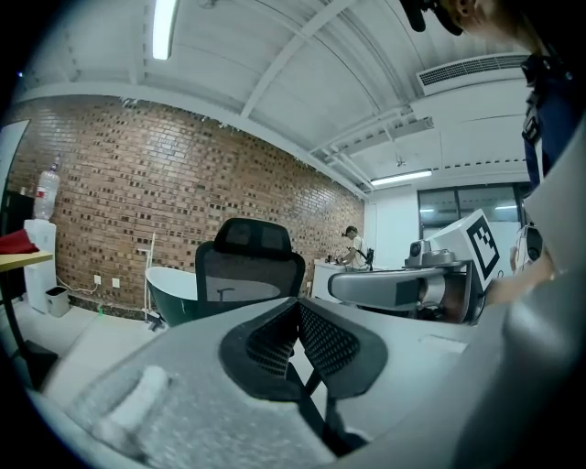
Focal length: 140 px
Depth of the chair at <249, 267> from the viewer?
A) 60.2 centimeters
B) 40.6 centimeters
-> A
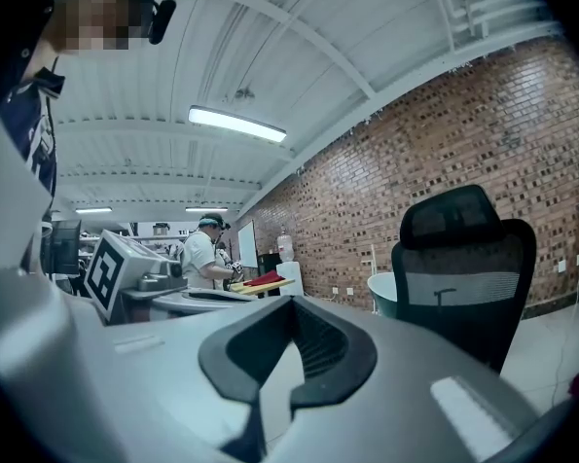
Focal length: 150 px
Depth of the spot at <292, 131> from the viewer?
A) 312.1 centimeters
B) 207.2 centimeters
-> B
